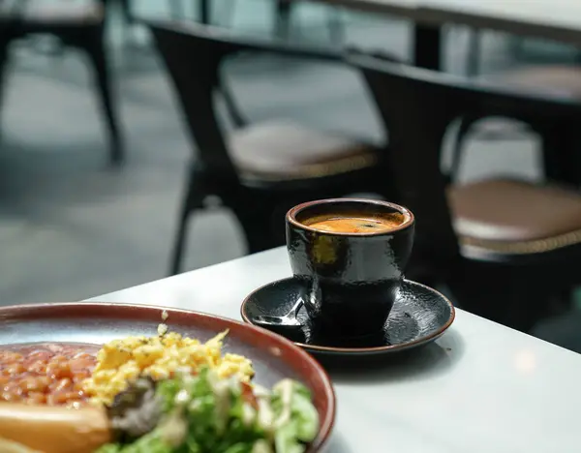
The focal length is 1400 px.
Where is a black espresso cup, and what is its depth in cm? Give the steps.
Pixel: (350, 260)
Edges: (348, 198), (351, 336)
Size in pixels = √((351 - 348)² + (336 - 198)²) = 138 px
Real size ≈ 8.9 cm
Distance = focal length · real size / size in pixels = 1400 · 8.9 / 138 = 90.3 cm
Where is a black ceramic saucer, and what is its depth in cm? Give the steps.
Pixel: (395, 334)
Edges: (240, 313), (451, 322)
Size in pixels = √((451 - 240)² + (322 - 313)²) = 211 px
Real size ≈ 14.1 cm
Distance = focal length · real size / size in pixels = 1400 · 14.1 / 211 = 93.6 cm
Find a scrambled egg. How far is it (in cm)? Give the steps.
Pixel: (159, 361)
Edges: (83, 382), (248, 359)
Size in pixels = √((248 - 83)² + (382 - 359)²) = 167 px
Real size ≈ 10.0 cm
Distance = focal length · real size / size in pixels = 1400 · 10.0 / 167 = 83.8 cm
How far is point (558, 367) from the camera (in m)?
0.906
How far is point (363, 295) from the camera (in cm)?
90.6
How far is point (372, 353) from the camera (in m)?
0.888
